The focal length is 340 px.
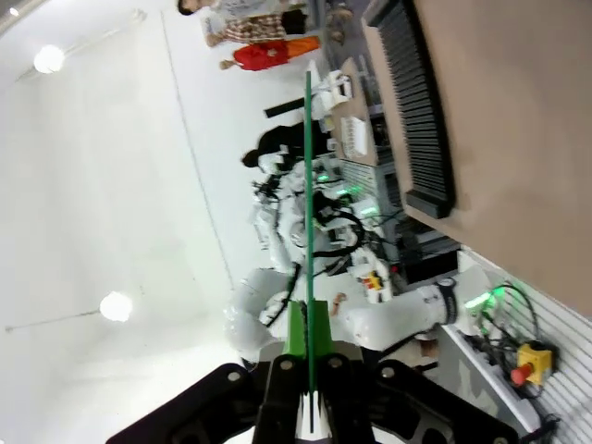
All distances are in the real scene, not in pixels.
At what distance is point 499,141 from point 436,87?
197 millimetres

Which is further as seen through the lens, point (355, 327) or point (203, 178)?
point (203, 178)

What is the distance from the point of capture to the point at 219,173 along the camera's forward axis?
15.792 feet

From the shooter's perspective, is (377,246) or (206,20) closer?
(377,246)

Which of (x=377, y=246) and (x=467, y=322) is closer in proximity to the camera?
(x=467, y=322)

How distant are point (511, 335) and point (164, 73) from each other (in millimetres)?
5113

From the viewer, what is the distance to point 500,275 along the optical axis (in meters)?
0.729

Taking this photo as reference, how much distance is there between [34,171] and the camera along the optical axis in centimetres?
412.6

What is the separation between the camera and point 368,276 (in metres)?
2.261

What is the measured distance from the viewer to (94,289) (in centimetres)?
480.1

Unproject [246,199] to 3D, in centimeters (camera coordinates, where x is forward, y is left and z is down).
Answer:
(496.5, 77.7, -44.6)

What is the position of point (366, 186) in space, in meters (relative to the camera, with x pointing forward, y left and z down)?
(2.062, -0.435, -0.269)

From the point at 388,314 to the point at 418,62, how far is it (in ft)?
1.897

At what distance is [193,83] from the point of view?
442.2cm

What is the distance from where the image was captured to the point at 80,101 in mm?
4105

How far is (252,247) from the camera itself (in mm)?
5161

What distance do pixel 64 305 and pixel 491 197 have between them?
19.770 feet

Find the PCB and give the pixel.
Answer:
(309, 185)
